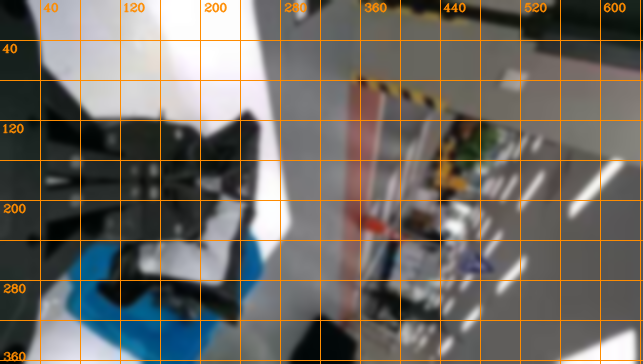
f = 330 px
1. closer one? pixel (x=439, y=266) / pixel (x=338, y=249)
Pixel (x=338, y=249)
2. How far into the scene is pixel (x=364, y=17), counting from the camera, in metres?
2.32 m
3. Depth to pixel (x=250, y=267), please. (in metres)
0.65 m
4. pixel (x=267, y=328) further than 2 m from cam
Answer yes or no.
Yes
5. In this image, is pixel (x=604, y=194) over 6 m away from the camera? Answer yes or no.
No
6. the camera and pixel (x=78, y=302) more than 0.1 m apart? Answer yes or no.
Yes
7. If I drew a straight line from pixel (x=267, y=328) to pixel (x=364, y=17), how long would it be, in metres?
3.05 m
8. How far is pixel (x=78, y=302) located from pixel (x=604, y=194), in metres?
4.97 m
